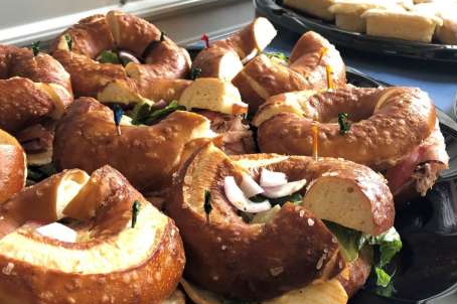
Work out how far the bagel sandwich at (49, 292) is from the camera's viewpoint. (in inches)
15.1
What is the distance between the camera and the black plastic platter at (376, 43) (inches)?
34.3
What is the direct line distance between the bagel sandwich at (49, 292) and the black plastic platter at (376, 43) (inches)?
22.1
What is the depth value of the red onion slice at (242, 197) (inches)?
18.3
